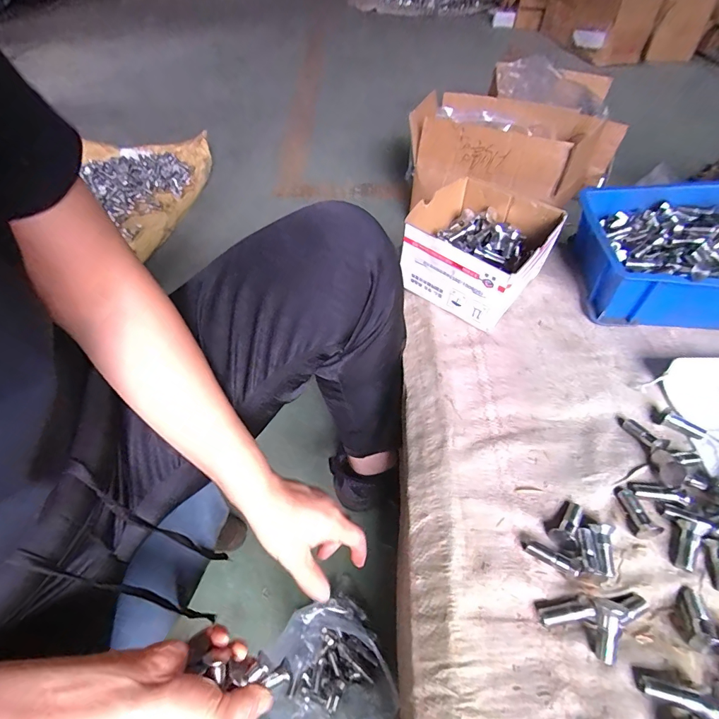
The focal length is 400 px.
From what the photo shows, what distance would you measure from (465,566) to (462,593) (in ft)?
0.060

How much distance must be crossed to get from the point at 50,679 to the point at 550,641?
31.6 cm

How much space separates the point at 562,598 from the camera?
282 mm

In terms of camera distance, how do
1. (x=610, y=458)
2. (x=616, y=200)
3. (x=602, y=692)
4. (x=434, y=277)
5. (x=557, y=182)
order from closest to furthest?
(x=602, y=692) < (x=610, y=458) < (x=434, y=277) < (x=616, y=200) < (x=557, y=182)

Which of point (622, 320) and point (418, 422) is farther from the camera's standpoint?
point (622, 320)

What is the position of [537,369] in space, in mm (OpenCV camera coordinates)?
(185, 11, 415)

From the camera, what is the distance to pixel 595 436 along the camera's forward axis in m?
0.371

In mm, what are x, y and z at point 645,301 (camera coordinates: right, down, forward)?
(307, -62, 427)

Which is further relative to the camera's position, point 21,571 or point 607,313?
point 607,313

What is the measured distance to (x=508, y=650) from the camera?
0.263 metres

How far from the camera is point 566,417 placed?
0.385 meters

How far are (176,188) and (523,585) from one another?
55.25 inches

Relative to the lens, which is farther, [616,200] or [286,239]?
[616,200]

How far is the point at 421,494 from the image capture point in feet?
1.107

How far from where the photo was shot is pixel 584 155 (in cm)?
102.4

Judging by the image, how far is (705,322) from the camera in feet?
1.458

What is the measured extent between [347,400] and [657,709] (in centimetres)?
31.9

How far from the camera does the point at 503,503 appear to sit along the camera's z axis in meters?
0.322

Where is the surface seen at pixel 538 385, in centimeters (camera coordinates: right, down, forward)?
(18.2, 2.6, 40.5)

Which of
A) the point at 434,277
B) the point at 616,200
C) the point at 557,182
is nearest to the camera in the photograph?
the point at 434,277

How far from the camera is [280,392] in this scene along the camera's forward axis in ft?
1.238

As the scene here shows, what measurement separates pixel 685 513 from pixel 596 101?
3.635ft

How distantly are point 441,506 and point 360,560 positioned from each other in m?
0.123
